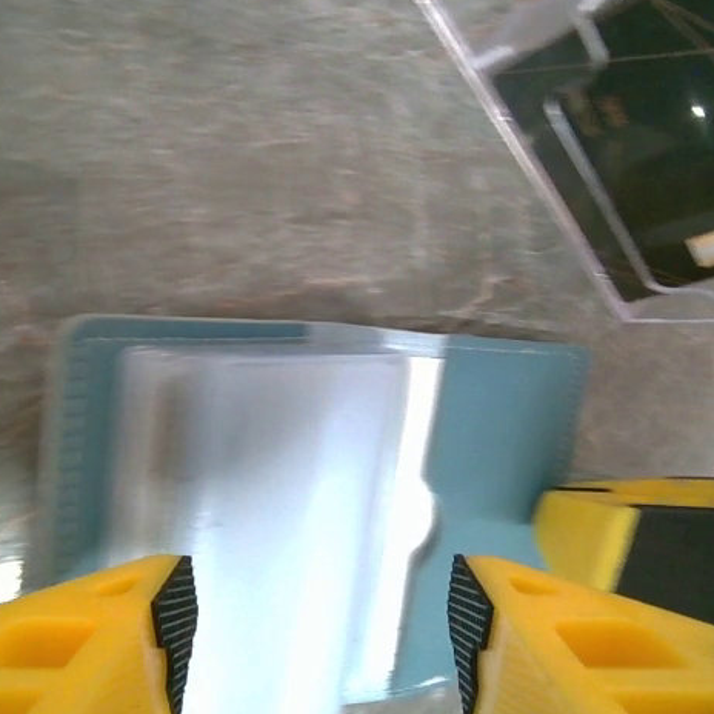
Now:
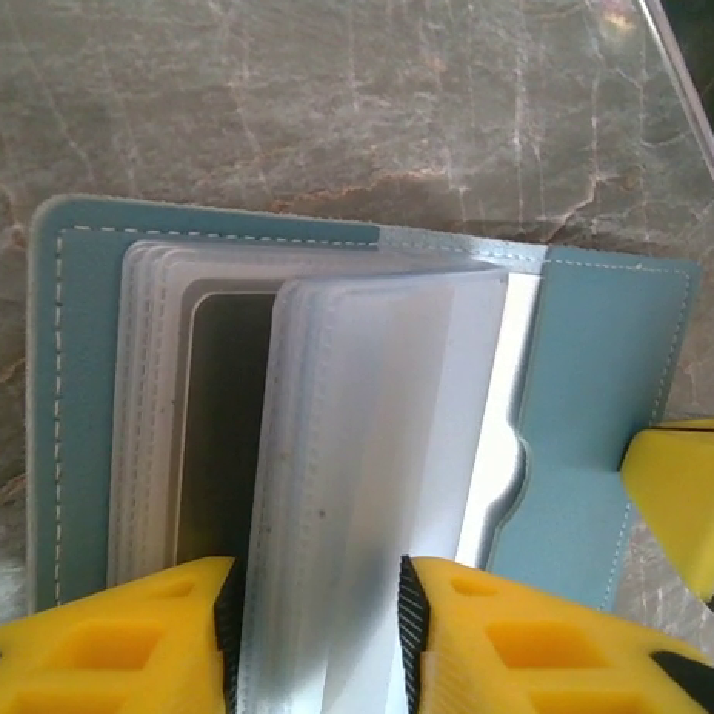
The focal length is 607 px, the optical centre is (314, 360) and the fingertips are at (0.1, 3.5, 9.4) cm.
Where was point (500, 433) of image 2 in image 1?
[414, 487]
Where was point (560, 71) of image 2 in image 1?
[452, 200]
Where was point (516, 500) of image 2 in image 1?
[433, 547]
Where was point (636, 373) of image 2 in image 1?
[537, 439]
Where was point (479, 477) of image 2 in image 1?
[395, 527]
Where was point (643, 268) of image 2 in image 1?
[533, 351]
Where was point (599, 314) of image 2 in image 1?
[497, 390]
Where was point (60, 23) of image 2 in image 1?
[63, 182]
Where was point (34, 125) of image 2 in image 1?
[39, 253]
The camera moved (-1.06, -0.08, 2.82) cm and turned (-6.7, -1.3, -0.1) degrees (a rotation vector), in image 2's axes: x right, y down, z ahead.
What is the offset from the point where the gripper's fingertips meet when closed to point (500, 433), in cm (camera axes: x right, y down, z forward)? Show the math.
In image 1: (414, 487)
Lens distortion: small
Without the rotation = (414, 487) rotated by (6.7, 1.3, 0.1) degrees = (426, 415)
Shift in x = 426 − 500 = -74 px
Pixels from centre = 426 − 314 = 112 px
Depth = (focal length × move right − pixels from centre × move ahead) / shift = (607 × (-1.06) − 112 × 2.82) / (-74) = (-643.42 − 315.84) / (-74) = -959.26 / (-74) = 13.0 cm
Right of the camera = (x − centre x) × depth / focal length = (500 − 314) × 13.0 / 607 = 4.0 cm
Down from the camera = (y − centre y) × depth / focal length = (433 − 360) × 13.0 / 607 = 1.6 cm
From the fingertips = (right, down, depth) − fingertips = (4.0, 1.6, 13.0) − (0.1, 3.5, 9.4) = (3.9, -1.9, 3.6) cm
Would closing now pinch that exact spot? no
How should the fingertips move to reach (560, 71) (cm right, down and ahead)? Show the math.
In image 1: (452, 200)
Lens distortion: small
Without the rotation = (452, 200) rotated by (6.7, 1.3, 0.1) degrees = (473, 120)
Shift in x = 473 − 560 = -87 px
Pixels from centre = 473 − 314 = 159 px
Depth = (focal length × move right − pixels from centre × move ahead) / shift = (607 × (-1.06) − 159 × 2.82) / (-87) = (-643.42 − 448.38) / (-87) = -1091.8 / (-87) = 12.5 cm
Right of the camera = (x − centre x) × depth / focal length = (560 − 314) × 12.5 / 607 = 5.1 cm
Down from the camera = (y − centre y) × depth / focal length = (71 − 360) × 12.5 / 607 = -6.0 cm
From the fingertips = (right, down, depth) − fingertips = (5.1, -6.0, 12.5) − (0.1, 3.5, 9.4) = (5.0, -9.5, 3.1) cm
Would closing now pinch that exact spot? no
